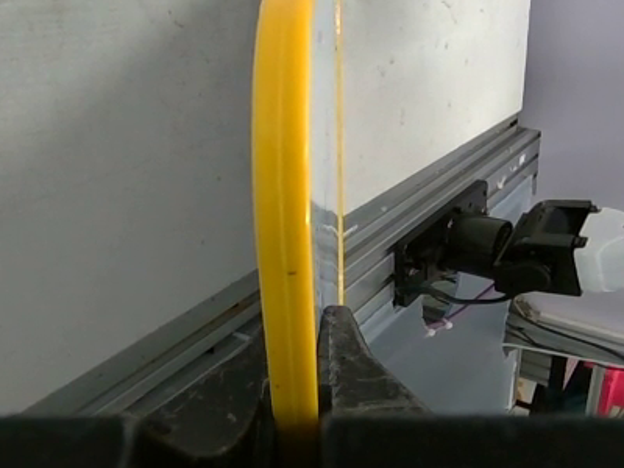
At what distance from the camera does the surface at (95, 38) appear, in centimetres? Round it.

Its depth is about 28 centimetres.

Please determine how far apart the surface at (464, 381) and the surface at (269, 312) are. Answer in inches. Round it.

Best guess: 31 inches.

